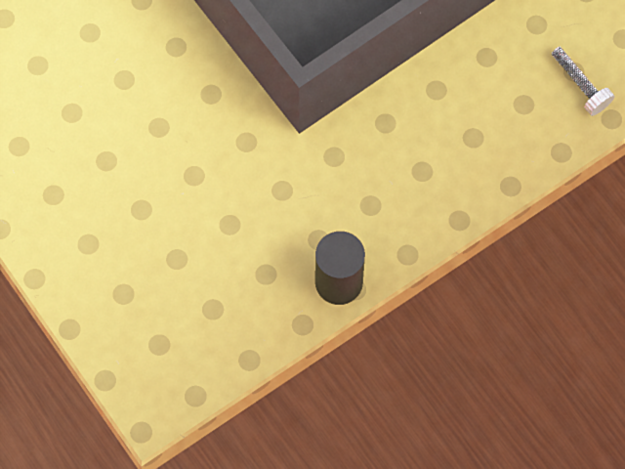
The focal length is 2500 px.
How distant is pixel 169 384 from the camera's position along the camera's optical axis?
1.511m

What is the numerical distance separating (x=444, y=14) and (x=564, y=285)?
0.876 meters

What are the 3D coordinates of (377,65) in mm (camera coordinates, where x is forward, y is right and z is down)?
(1553, 40, -105)

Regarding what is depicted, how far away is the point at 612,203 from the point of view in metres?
2.423

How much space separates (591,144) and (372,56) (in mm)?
151

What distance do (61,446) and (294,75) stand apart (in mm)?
921

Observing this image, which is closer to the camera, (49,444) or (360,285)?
(360,285)

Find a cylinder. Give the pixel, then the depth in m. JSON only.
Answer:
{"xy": [339, 268], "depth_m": 1.480}

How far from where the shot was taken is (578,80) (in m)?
1.565

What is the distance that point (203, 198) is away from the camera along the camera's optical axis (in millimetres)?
1551

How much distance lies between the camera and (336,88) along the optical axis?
60.58 inches

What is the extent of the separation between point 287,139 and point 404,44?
9.4 centimetres

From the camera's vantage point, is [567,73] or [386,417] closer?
[567,73]

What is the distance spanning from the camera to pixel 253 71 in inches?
61.87

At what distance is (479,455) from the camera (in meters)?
2.339

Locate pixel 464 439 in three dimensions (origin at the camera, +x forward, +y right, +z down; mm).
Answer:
(2345, 142, 192)

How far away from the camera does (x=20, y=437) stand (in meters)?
2.344
